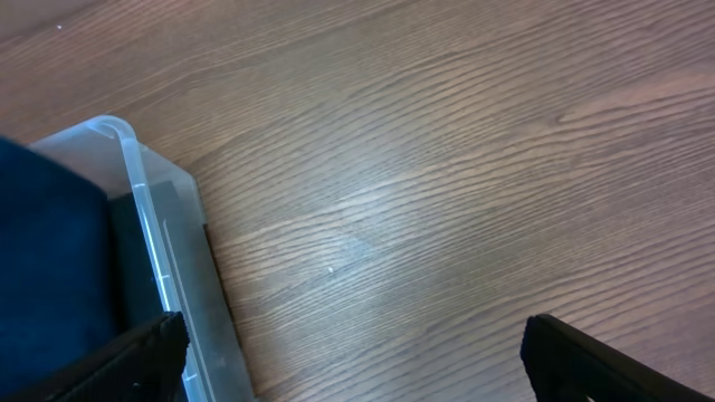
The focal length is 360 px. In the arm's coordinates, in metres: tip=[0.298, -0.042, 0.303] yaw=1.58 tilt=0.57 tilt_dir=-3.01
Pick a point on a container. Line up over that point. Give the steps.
Container: at (97, 149)
Spot straight below the gripper: (375, 268)
Error right in the image ≈ -0.259 m
Error up in the image ≈ 0.110 m
Image right, in the arm's axes = (cos(yaw), sin(yaw)) = (cos(1.58), sin(1.58)) = (-0.009, 1.000)
Image up, in the arm's axes = (-sin(yaw), cos(yaw)) = (-1.000, -0.009)
Move = error right × image right + error up × image up = -0.259 × (-0.009, 1.000) + 0.110 × (-1.000, -0.009) = (-0.108, -0.260) m
Goal = tip + move = (0.298, -0.042) + (-0.108, -0.260) = (0.190, -0.302) m
Length of the move = √((-0.108)² + (-0.260)²) = 0.282 m
Lined up before moving (within 0.02 m)? 0.282 ≥ 0.02, so no
